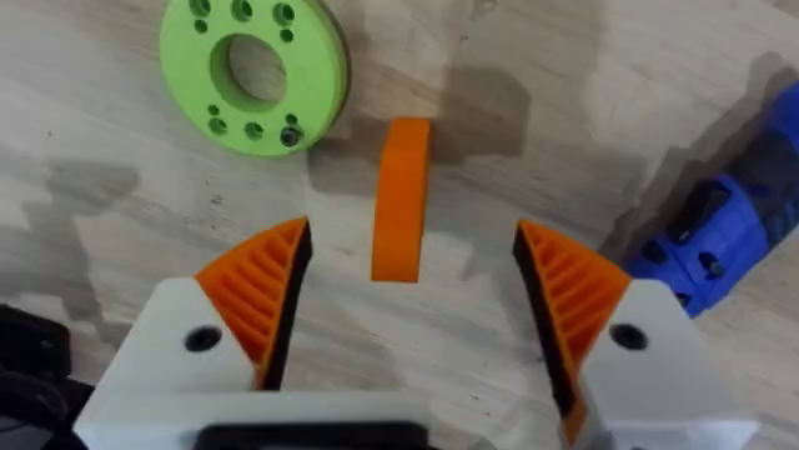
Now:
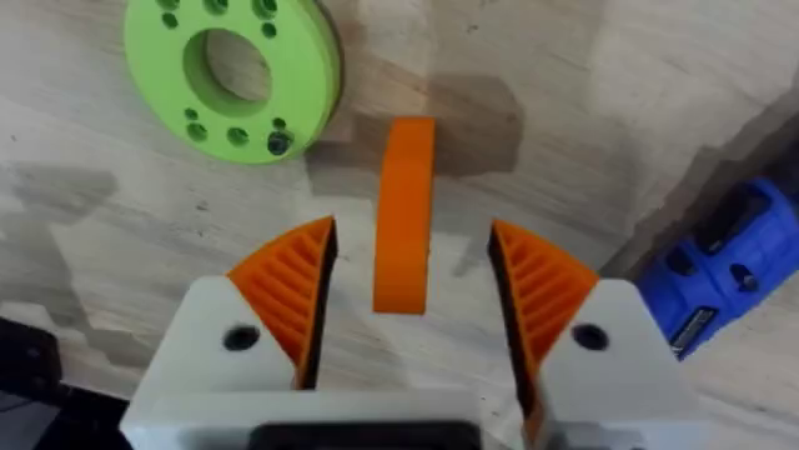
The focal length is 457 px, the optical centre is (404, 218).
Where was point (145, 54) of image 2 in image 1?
[177, 55]
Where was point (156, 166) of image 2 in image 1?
[177, 161]
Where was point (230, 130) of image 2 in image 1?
[247, 125]
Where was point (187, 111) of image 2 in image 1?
[210, 107]
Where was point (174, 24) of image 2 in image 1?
[204, 29]
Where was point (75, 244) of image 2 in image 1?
[96, 236]
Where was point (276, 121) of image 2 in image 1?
[289, 117]
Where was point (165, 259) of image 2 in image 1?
[178, 251]
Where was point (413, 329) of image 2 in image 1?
[409, 326]
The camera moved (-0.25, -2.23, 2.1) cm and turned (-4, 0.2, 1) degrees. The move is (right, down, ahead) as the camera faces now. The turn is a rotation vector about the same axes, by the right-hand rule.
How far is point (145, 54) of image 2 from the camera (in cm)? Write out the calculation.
Same point in image 1: (177, 55)
Lens distortion: small
Without the rotation = (177, 55) rotated by (4, -0.2, -1) degrees = (165, 22)
Shift in y = 22 − 54 = -32 px
Pixels from centre = 22 − 218 = -196 px
Depth = (focal length × move down − pixels from centre × move ahead) ÷ shift = (457 × (-2.23) − (-196) × 2.1) ÷ (-32) = (-1019.11 − (-411.6)) ÷ (-32) = -607.51 ÷ (-32) = 19.0 cm
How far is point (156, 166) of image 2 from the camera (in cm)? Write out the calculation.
Same point in image 1: (177, 161)
Lens distortion: small
Without the rotation = (177, 161) rotated by (4, -0.2, -1) degrees = (171, 132)
Shift in y = 132 − 166 = -34 px
Pixels from centre = 132 − 218 = -86 px
Depth = (focal length × move down − pixels from centre × move ahead) ÷ shift = (457 × (-2.23) − (-86) × 2.1) ÷ (-34) = (-1019.11 − (-180.6)) ÷ (-34) = -838.51 ÷ (-34) = 24.7 cm
